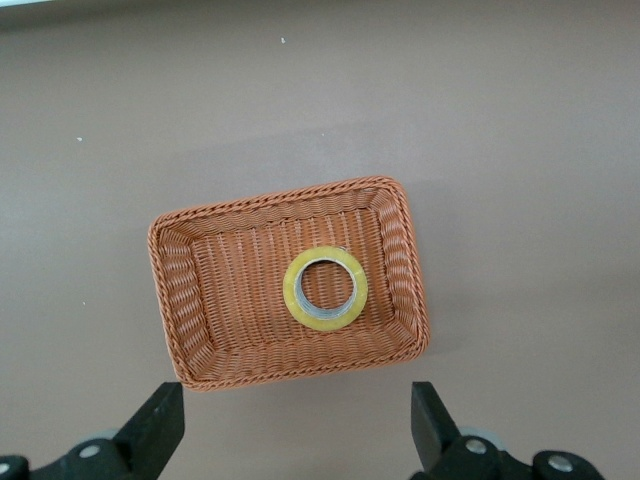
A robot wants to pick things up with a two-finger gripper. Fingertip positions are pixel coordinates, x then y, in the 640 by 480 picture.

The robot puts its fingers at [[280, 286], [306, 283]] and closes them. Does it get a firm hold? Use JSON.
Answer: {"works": true}

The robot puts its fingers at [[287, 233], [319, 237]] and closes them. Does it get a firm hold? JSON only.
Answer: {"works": false, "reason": "finger_hits_object"}

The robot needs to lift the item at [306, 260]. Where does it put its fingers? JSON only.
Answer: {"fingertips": [[279, 276], [310, 283]]}

